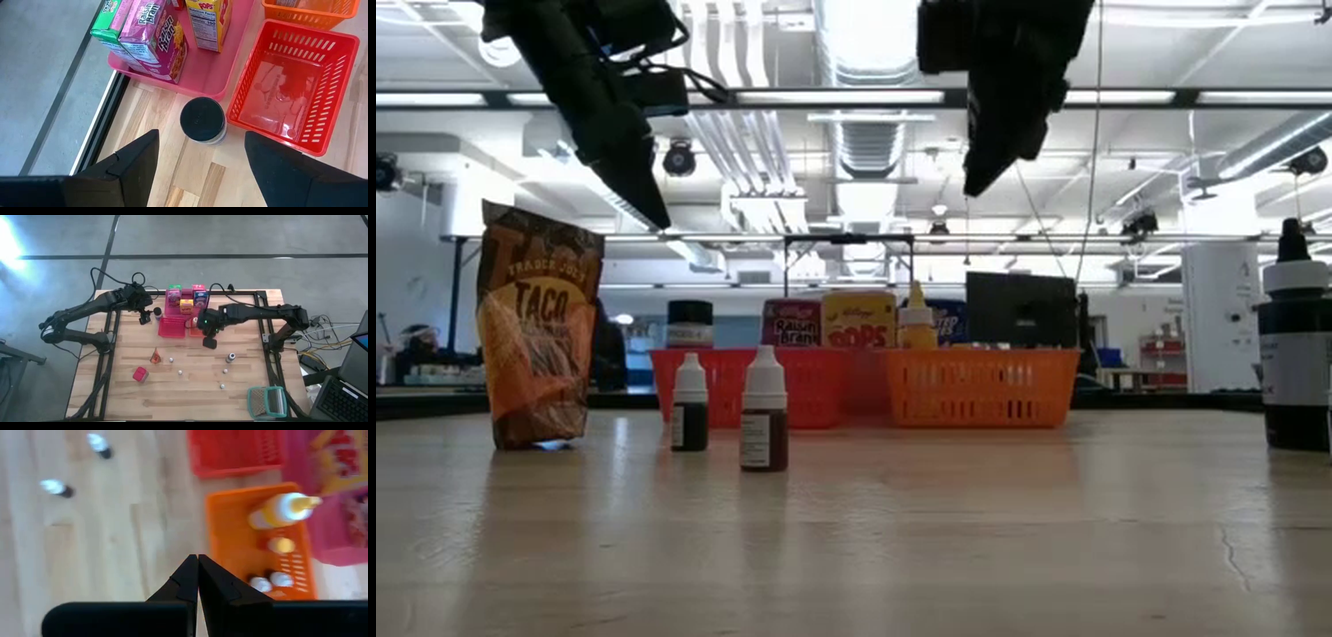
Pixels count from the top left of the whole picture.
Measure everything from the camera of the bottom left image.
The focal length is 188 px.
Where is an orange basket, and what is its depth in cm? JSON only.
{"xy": [261, 545], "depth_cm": 27.1}
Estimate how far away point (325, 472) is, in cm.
23.1
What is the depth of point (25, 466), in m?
0.282
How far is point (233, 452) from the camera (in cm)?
28.0
